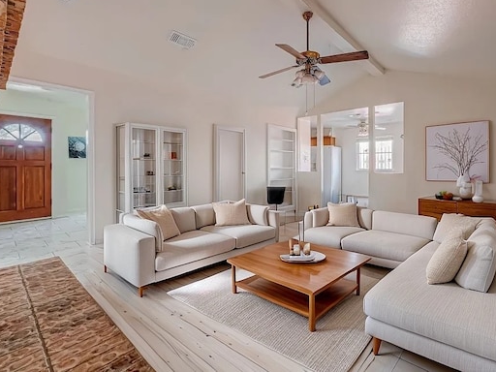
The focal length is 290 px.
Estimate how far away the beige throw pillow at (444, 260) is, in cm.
205.1
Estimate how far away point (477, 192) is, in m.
4.527
